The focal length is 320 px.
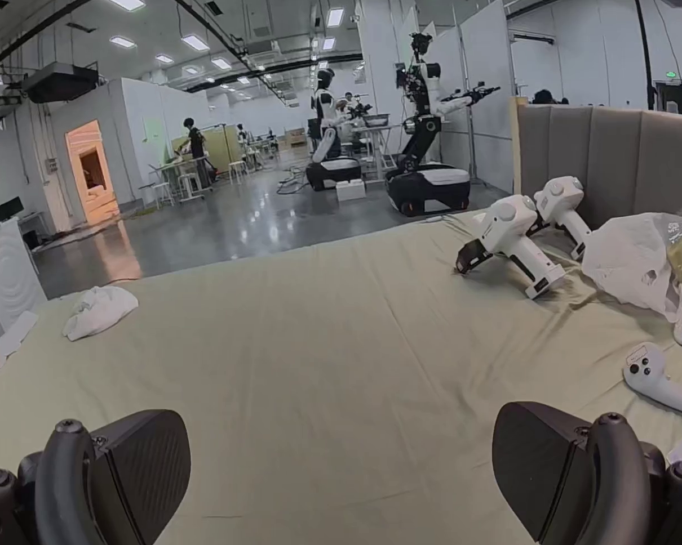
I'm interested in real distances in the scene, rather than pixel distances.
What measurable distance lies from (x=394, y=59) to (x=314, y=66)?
2.041 m

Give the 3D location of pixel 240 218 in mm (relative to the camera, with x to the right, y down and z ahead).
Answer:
(-1186, -633, 3618)

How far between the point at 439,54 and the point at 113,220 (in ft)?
20.566

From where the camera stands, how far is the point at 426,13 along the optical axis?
5.405 metres

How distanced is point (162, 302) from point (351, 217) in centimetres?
225.1

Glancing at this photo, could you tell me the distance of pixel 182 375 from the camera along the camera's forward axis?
51.3 cm

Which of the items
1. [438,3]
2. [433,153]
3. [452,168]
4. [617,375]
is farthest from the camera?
[438,3]

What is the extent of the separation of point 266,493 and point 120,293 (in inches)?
30.94

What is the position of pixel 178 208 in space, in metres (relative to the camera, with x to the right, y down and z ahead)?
(-2.780, -1.082, 4.975)

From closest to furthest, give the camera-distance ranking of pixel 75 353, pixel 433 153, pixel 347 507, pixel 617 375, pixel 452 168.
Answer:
pixel 347 507, pixel 617 375, pixel 75 353, pixel 452 168, pixel 433 153

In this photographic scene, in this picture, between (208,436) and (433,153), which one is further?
(433,153)

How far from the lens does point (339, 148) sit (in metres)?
4.094

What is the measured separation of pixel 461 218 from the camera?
1005 millimetres

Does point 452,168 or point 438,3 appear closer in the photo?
point 452,168

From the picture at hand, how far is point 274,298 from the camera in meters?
0.725

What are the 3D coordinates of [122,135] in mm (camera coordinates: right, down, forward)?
(-4614, -2827, 5317)

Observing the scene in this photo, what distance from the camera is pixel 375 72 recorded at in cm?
494.1

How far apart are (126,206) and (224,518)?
7.428 metres

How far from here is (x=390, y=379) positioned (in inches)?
17.77

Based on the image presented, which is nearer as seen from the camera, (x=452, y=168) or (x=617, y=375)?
(x=617, y=375)

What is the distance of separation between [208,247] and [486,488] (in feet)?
9.826

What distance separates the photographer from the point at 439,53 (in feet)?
10.517

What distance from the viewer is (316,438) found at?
1.229 ft
